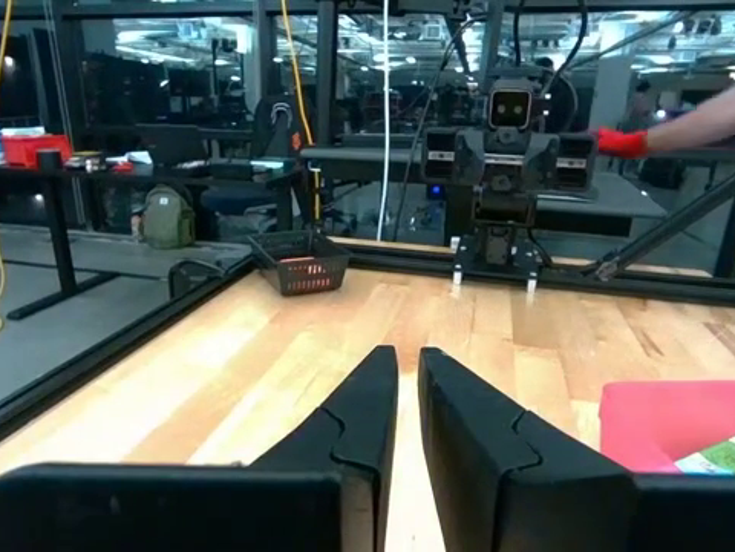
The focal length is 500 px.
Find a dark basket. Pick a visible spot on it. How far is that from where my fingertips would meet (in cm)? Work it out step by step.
Where the fingertips would meet: pixel (404, 368), depth: about 11.0 cm
Dark basket: pixel (303, 276), depth: about 67.8 cm
Ahead = object depth - fingertip depth = 67.8 - 11.0 = 56.8 cm
Right of the fingertips: about -8.4 cm
Down from the fingertips: about -2.5 cm
Straight-line distance = sqrt(ahead^2 + right^2 + down^2) = sqrt(56.8^2 + (-8.4)^2 + (-2.5)^2) = 57.5 cm
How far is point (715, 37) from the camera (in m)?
3.162
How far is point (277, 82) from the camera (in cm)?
348.9
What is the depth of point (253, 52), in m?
3.586
